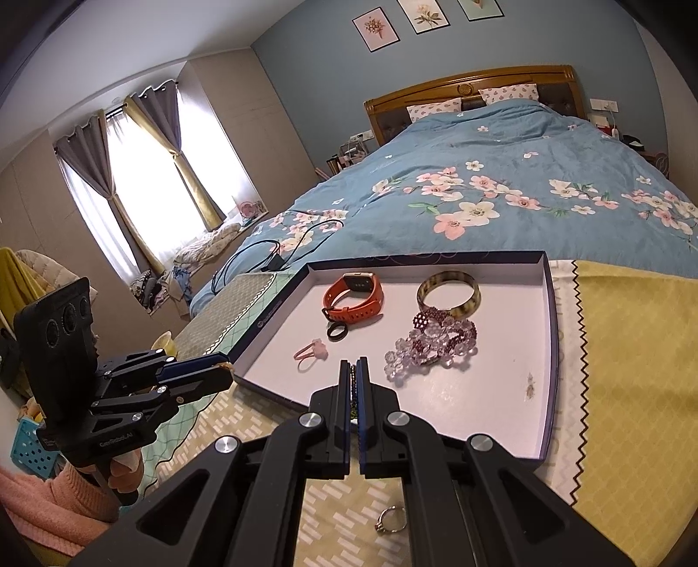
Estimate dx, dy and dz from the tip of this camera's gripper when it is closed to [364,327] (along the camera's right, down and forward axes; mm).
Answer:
(13, -11, 139)

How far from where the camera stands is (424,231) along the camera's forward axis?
483 millimetres

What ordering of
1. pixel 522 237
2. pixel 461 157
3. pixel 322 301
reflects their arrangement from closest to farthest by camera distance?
pixel 322 301 < pixel 522 237 < pixel 461 157

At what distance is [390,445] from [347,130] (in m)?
2.797

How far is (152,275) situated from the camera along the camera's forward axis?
1.784 metres

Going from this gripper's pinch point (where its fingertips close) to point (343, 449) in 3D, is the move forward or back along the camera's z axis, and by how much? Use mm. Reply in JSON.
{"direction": "back", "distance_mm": 60}

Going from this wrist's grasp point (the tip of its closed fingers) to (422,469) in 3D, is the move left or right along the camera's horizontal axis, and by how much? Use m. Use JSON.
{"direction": "right", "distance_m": 0.017}

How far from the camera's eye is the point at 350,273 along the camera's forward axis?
0.311m

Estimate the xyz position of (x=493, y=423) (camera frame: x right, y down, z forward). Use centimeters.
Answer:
(9.4, 8.0, 14.5)

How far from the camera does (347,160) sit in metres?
2.298

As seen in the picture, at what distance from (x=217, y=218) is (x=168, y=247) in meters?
0.562

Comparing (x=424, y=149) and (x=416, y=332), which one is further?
(x=424, y=149)

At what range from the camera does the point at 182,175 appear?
1.991 metres

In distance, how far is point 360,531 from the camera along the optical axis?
0.123 m

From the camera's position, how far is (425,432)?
0.073m

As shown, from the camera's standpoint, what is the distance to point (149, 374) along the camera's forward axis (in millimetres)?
164

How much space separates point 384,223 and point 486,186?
0.306 m

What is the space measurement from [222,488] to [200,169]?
2.846 metres

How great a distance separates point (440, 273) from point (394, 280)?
5.9 cm

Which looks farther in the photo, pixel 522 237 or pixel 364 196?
pixel 364 196

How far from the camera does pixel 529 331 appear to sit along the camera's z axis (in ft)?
0.599

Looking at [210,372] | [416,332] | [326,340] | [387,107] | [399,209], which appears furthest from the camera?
[387,107]

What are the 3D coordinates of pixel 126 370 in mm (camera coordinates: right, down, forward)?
(-180, 55, 154)

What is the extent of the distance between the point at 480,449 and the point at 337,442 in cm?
4.3

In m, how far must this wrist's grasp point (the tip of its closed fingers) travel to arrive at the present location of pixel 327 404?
0.040

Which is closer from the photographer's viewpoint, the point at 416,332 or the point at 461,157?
the point at 416,332

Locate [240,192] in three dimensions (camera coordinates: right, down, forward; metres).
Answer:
(-1.128, -1.118, 2.425)
